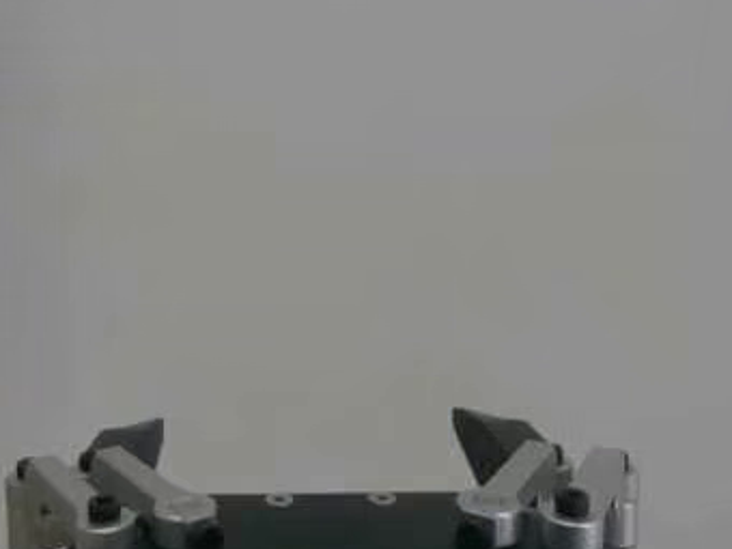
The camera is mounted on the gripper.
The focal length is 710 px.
nearer the camera, point (x=44, y=427) or point (x=429, y=470): Point (x=429, y=470)
depth of point (x=537, y=319): 497 mm
depth reading for point (x=31, y=104): 862 mm
point (x=332, y=218) distance from lens: 601 mm
depth to point (x=63, y=429): 671 mm
point (x=379, y=141) distance to camera: 600 mm
point (x=379, y=141) to point (x=537, y=319) dist: 204 mm
